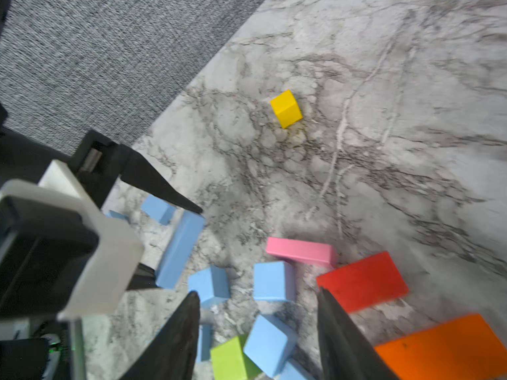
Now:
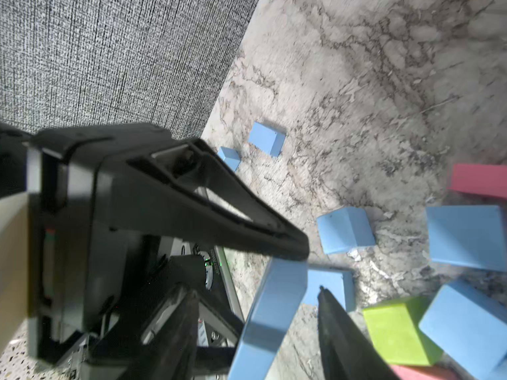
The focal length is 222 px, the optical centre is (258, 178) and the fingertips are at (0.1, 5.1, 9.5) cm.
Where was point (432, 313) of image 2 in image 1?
[252, 337]
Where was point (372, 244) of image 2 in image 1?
[226, 298]
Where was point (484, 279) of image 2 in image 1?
[284, 313]
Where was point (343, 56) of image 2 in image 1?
[225, 159]
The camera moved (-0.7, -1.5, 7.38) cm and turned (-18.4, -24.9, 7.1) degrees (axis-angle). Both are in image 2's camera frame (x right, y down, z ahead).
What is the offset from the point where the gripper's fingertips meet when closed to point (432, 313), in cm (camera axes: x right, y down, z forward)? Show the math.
In image 1: (252, 337)
Lens distortion: small
Corrected for the turn = (252, 337) rotated by (18.4, 24.9, -7.1) degrees = (362, 250)
Shift in x = 362 - 432 = -70 px
Pixels from centre = 362 - 258 = 104 px
Depth = (focal length · move right - pixels from centre · move ahead) / shift = (222 · (-0.7) - 104 · 7.38) / (-70) = (-155.4 - 767.52) / (-70) = -922.92 / (-70) = 13.2 cm
Right of the camera ≈ 10.4 cm
Down from the camera ≈ 7.5 cm
From the fingertips = (right, down, depth) - fingertips = (10.4, 7.5, 13.2) - (0.1, 5.1, 9.5) = (10.3, 2.4, 3.7) cm
Would the fingertips close on that exact spot? no
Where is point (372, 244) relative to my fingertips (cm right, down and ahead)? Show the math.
In image 1: (226, 298)
Lens distortion: small
Corrected for the turn = (226, 298) rotated by (18.4, 24.9, -7.1) degrees = (333, 216)
Shift in x = 333 - 372 = -39 px
Pixels from centre = 333 - 258 = 75 px
Depth = (focal length · move right - pixels from centre · move ahead) / shift = (222 · (-0.7) - 75 · 7.38) / (-39) = (-155.4 - 553.5) / (-39) = -708.9 / (-39) = 18.2 cm
Right of the camera ≈ 9.4 cm
Down from the camera ≈ 5.1 cm
From the fingertips = (right, down, depth) - fingertips = (9.4, 5.1, 18.2) - (0.1, 5.1, 9.5) = (9.3, 0.0, 8.7) cm
Would the fingertips close on that exact spot? no
